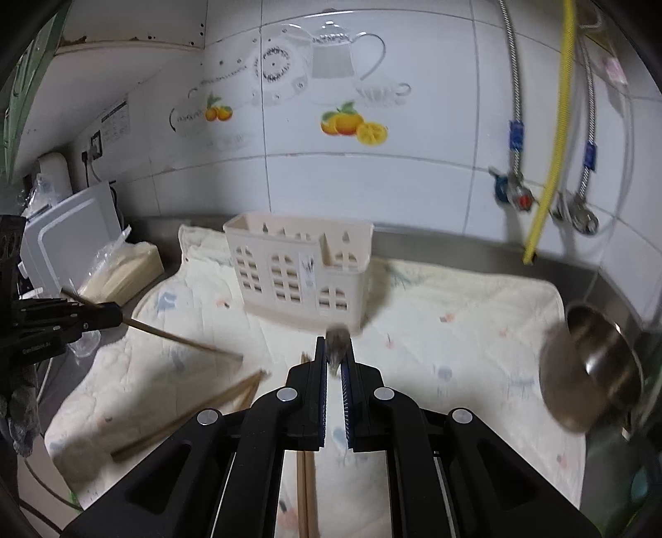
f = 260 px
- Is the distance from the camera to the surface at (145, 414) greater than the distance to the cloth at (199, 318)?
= no
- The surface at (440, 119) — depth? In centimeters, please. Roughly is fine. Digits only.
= 28
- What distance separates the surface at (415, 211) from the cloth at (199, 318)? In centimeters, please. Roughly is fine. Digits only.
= 38
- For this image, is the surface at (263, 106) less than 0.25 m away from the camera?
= no
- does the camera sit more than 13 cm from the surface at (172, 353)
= yes
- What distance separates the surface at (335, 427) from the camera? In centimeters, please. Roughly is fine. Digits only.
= 23
